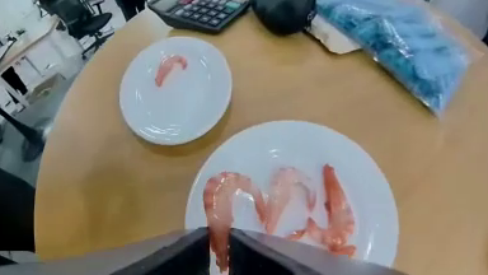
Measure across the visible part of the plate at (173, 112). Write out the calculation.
True size ≈ 12.2 cm
Edge pixels: (123, 117), (226, 65)
Size in pixels = sqrt((226 - 123)^2 + (117 - 65)^2) = 115 px
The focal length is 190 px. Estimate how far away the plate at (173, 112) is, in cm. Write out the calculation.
Depth = focal length * true size / size in pixels = 190 * 12.2 / 115 = 20.2 cm
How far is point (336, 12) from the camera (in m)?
0.219
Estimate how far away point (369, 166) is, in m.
0.129
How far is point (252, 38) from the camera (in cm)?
25.2
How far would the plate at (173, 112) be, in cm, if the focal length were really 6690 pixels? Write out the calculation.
Depth = focal length * true size / size in pixels = 6690 * 12.2 / 115 = 709.7 cm
